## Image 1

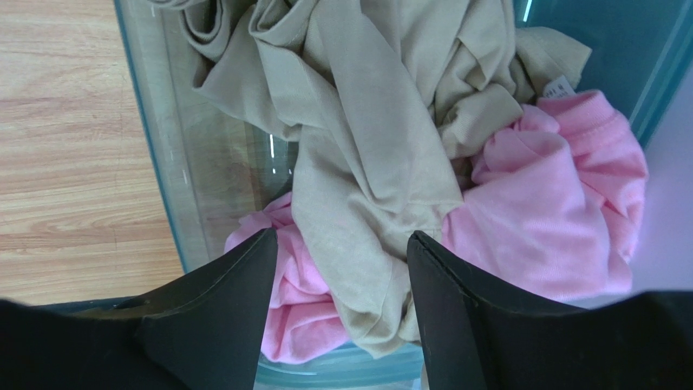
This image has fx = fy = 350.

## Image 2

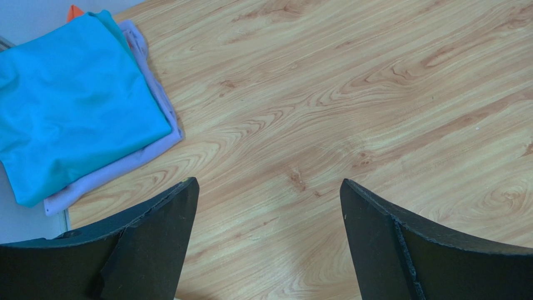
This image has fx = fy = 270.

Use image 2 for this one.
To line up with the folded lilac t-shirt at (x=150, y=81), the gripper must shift left.
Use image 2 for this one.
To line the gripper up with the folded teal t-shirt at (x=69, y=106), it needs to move 26.6 cm to the left.
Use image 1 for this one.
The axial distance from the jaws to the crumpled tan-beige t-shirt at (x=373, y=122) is 5.4 cm.
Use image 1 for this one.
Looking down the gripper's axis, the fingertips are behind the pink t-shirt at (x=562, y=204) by 2.9 cm.
